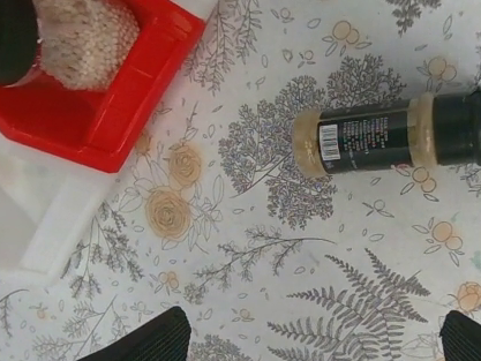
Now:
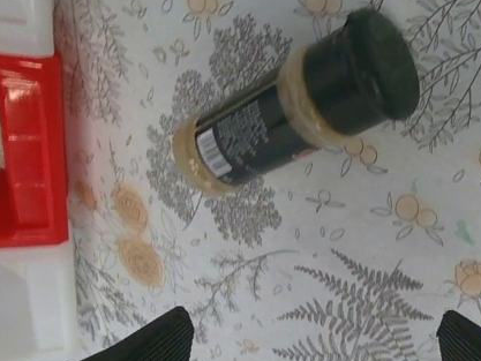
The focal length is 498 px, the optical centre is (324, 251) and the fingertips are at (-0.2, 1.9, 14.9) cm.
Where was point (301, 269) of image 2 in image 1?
[331, 258]
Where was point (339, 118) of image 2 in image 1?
[442, 150]
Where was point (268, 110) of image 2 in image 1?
[394, 126]
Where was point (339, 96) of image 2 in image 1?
[451, 135]
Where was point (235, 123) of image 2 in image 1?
[361, 127]
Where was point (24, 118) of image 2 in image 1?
[153, 57]
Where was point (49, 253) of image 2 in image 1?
[95, 177]
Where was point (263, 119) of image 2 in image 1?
[388, 131]
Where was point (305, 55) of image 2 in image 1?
[434, 99]
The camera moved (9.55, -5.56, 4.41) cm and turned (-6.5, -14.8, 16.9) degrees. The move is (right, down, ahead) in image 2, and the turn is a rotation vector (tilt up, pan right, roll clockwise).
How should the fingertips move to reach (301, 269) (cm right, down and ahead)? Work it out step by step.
In image 1: (331, 258)
Lens distortion: small
With the camera's turn undone = (331, 258) rotated by (6.5, 14.8, -16.9) degrees = (455, 179)
Parallax in x = 455 - 301 = 154 px
Pixels from centre = 455 - 324 = 131 px
Depth = (focal length · move right - pixels from centre · move ahead) / parallax = (498 · 9.55 - 131 · 4.41) / 154 = (4755.9 - 577.71) / 154 = 4178.19 / 154 = 27.1 cm
Right of the camera = (x - centre x) · depth / focal length = (301 - 324) · 27.1 / 498 = -1.3 cm
Down from the camera = (y - centre y) · depth / focal length = (269 - 251) · 27.1 / 498 = 1.0 cm
Offset = (right, down, depth) - fingertips = (-1.3, 1.0, 27.1) - (-0.2, 1.9, 14.9) = (-1.1, -0.9, 12.2) cm
Between the fingers? no
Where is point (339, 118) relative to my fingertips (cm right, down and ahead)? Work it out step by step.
In image 1: (442, 150)
Lens distortion: small
With the camera's turn undone = (442, 150) rotated by (6.5, 14.8, -16.9) degrees = (546, 22)
Parallax in x = 546 - 339 = 207 px
Pixels from centre = 546 - 324 = 222 px
Depth = (focal length · move right - pixels from centre · move ahead) / parallax = (498 · 9.55 - 222 · 4.41) / 207 = (4755.9 - 979.02) / 207 = 3776.88 / 207 = 18.2 cm
Right of the camera = (x - centre x) · depth / focal length = (339 - 324) · 18.2 / 498 = 0.5 cm
Down from the camera = (y - centre y) · depth / focal length = (118 - 251) · 18.2 / 498 = -4.9 cm
Offset = (right, down, depth) - fingertips = (0.5, -4.9, 18.2) - (-0.2, 1.9, 14.9) = (0.7, -6.8, 3.3) cm
Between the fingers? no
